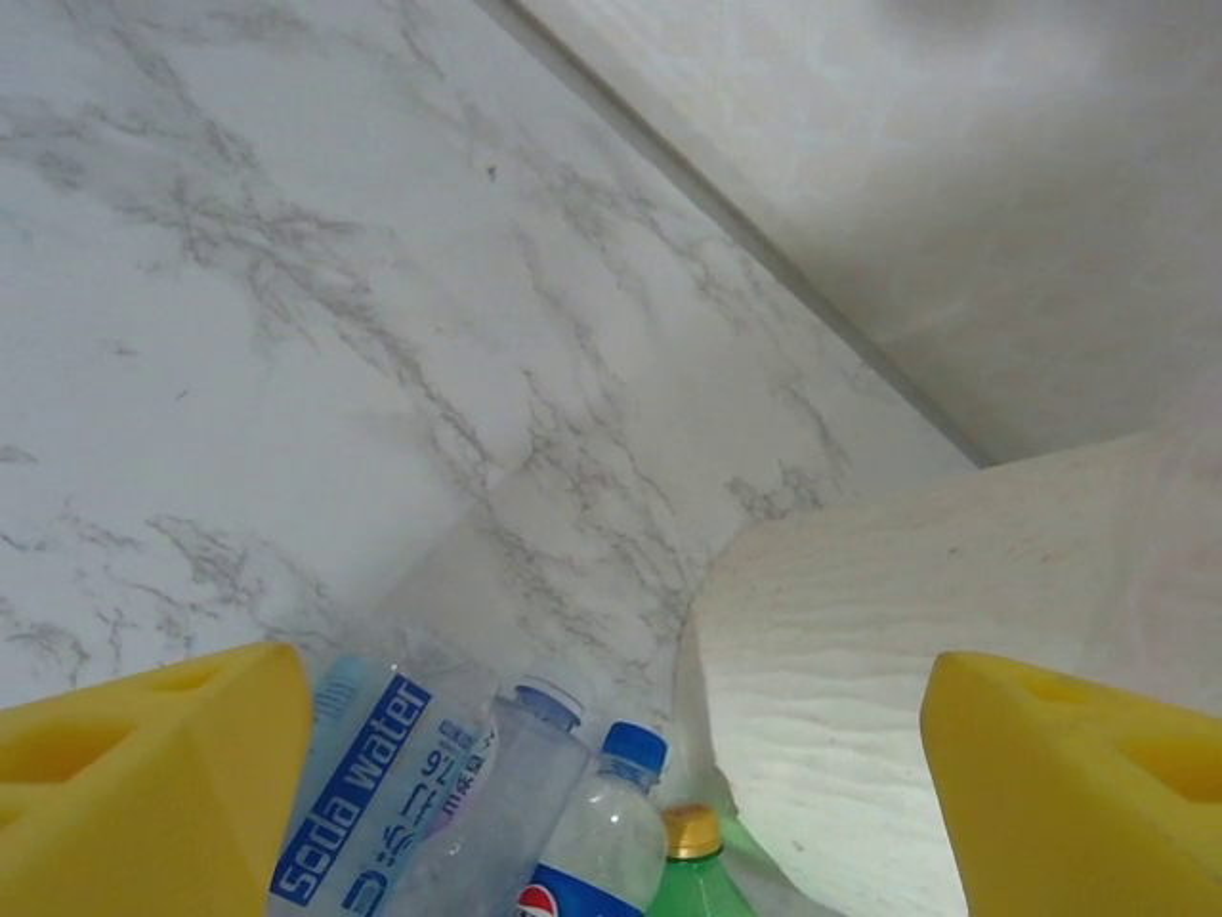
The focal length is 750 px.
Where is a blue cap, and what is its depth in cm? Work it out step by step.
Position in the image: (631, 744)
Edges: (608, 735), (665, 757)
Apparent size = sqrt((665 - 608)^2 + (757 - 735)^2) = 61 px
Physical size: about 3.0 cm
Depth = focal length * physical size / apparent size = 750 * 3.0 / 61 = 36.9 cm
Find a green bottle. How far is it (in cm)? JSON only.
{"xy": [697, 887], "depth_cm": 35.6}
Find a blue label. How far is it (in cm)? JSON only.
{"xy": [312, 851], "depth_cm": 24.0}
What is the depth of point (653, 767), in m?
0.351
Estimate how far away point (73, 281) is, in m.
0.280
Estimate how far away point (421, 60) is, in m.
0.393
